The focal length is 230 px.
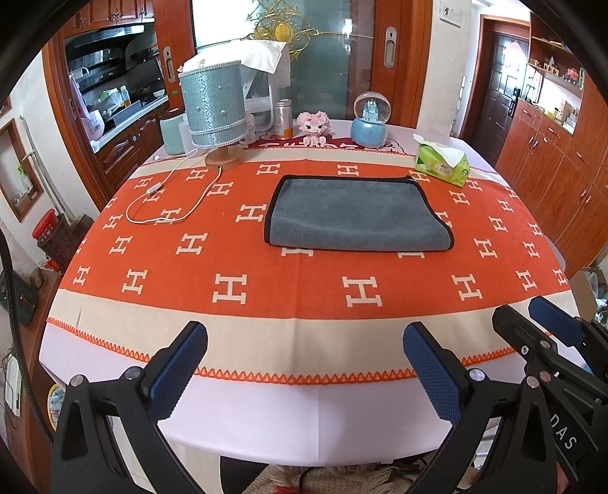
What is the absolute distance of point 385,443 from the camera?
17.8cm

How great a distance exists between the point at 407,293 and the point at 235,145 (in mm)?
566

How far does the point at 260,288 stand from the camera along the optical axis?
0.300m

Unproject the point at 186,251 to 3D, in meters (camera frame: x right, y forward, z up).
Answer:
(-0.186, 0.341, 0.010)

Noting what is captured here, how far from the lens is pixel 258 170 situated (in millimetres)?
483

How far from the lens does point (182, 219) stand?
38.9cm

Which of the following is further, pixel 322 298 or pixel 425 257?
pixel 425 257

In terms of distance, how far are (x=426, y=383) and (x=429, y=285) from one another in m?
0.250

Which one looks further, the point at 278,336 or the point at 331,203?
the point at 331,203

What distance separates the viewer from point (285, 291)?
29.7 cm

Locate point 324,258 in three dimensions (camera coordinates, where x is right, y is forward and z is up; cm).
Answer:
(3.1, 32.9, -0.1)

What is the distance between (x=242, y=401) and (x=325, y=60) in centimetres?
91.3

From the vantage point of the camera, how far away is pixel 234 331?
0.263m

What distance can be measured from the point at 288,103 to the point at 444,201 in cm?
45.2

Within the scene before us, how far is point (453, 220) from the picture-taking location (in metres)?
0.382

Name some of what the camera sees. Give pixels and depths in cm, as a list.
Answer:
- orange tablecloth (296, 281): 30.6 cm
- pink toy (312, 127): 53.4 cm
- grey towel (353, 215): 37.0 cm
- green tissue pack (443, 163): 43.2 cm
- teal lamp (215, 110): 37.2 cm
- snow globe (371, 120): 51.4 cm

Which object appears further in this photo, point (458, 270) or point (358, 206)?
point (358, 206)

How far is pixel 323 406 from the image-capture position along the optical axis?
0.689 ft
